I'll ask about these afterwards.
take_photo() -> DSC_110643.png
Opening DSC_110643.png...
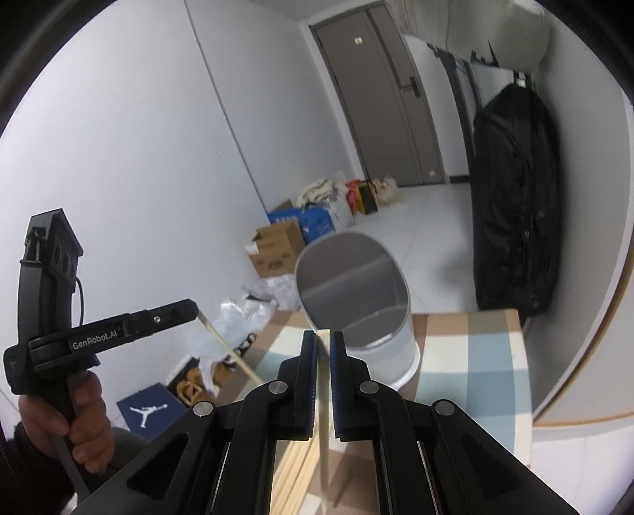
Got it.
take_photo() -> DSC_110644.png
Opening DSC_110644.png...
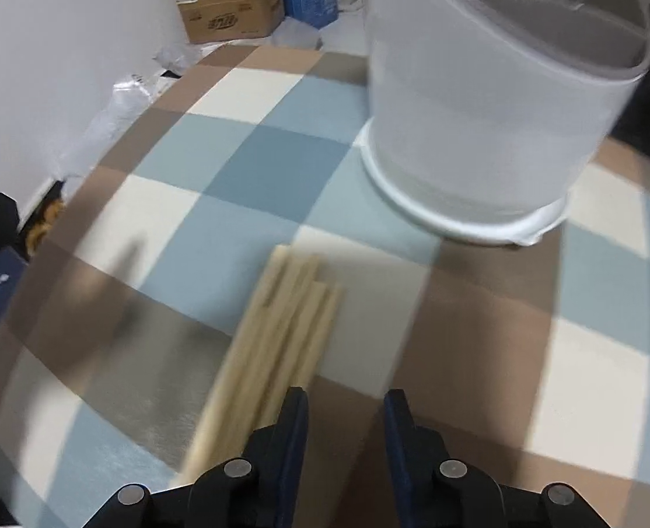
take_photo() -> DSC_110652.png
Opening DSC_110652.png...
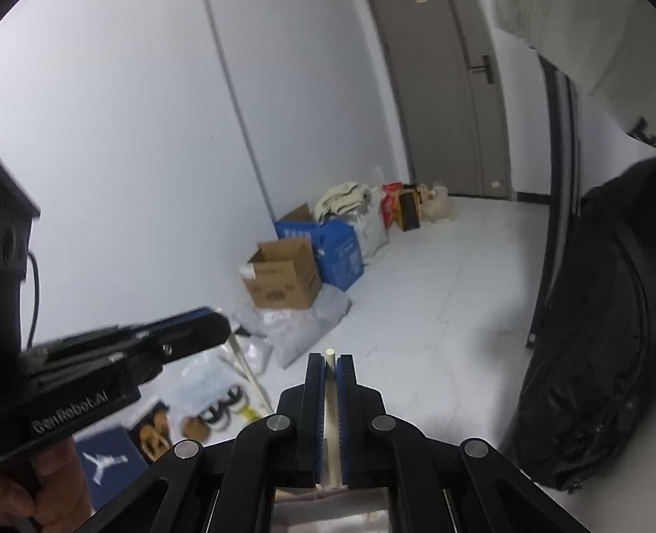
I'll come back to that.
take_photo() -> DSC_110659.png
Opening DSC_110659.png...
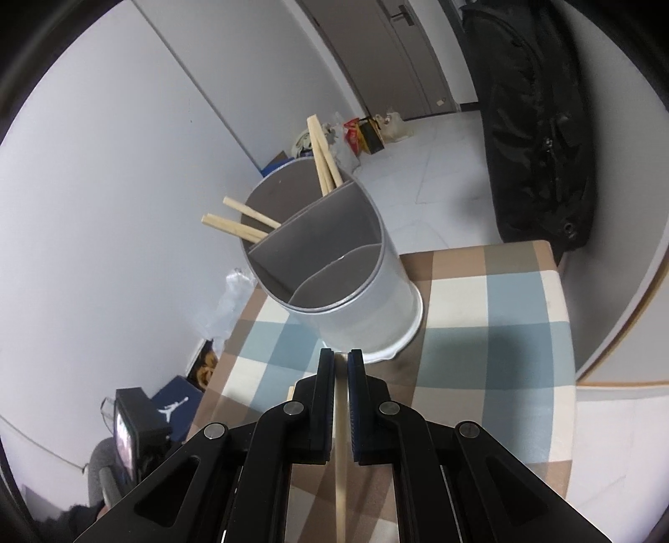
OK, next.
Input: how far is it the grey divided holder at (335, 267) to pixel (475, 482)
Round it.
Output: 17 cm
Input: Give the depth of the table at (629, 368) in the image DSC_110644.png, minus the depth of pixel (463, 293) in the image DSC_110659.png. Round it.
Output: -13 cm
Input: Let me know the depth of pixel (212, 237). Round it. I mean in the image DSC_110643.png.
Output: 111 cm
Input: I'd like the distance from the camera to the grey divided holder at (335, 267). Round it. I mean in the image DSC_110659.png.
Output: 19 cm
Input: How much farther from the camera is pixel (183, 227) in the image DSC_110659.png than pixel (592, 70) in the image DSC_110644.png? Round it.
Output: 86 cm
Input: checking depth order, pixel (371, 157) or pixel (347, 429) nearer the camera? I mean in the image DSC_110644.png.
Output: pixel (347, 429)
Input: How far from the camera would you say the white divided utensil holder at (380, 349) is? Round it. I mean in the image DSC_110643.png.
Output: 22 cm
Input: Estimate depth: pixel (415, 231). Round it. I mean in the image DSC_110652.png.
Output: 178 cm
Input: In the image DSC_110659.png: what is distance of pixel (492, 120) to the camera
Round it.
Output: 23 cm
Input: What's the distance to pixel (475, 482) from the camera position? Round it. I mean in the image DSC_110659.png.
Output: 5 cm
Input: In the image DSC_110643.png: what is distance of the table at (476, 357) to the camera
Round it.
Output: 26 cm
